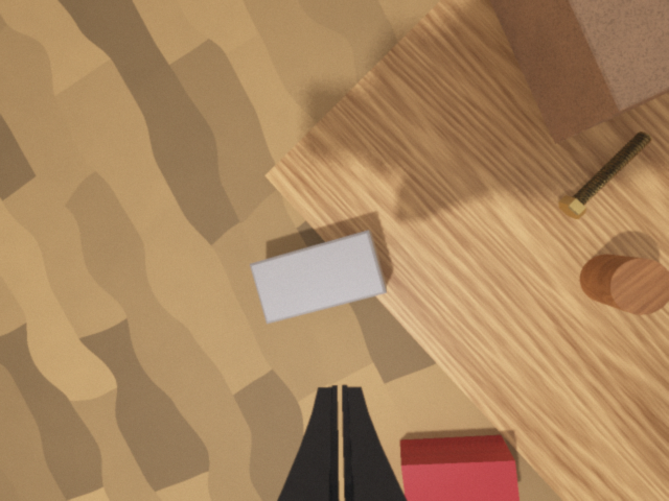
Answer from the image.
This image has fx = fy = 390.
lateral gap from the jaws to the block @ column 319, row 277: Left 1.0 cm
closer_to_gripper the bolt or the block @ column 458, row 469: The block
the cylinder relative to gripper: Right 14.0 cm, then up 0.9 cm, then forward 8.9 cm
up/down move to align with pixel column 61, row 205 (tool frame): Up 4.0 cm
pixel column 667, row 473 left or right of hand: Right
